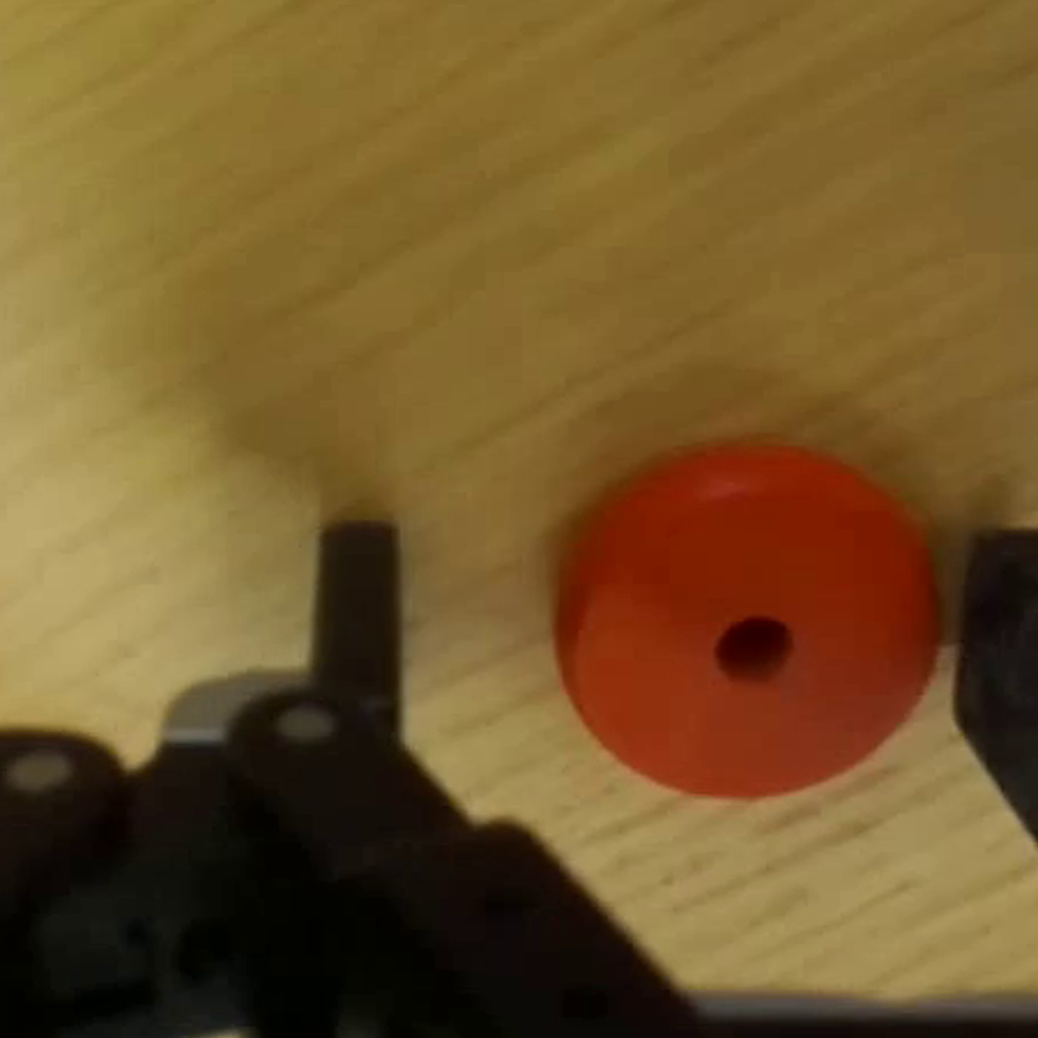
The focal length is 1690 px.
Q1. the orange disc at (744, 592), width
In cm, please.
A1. 3.7 centimeters.

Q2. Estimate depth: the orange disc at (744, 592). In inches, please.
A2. 6.2 inches.

